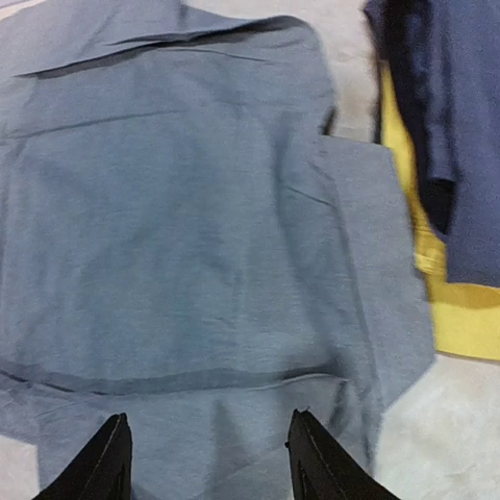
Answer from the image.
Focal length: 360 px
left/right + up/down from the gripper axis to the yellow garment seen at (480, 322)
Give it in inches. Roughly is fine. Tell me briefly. Shift 7 inches right and 1 inch down.
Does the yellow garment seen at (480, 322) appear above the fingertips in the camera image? Yes.
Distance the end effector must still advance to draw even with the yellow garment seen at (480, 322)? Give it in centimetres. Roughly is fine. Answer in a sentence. Measured along the approach axis, the fingertips are short of the yellow garment seen at (480, 322) by 7 centimetres.
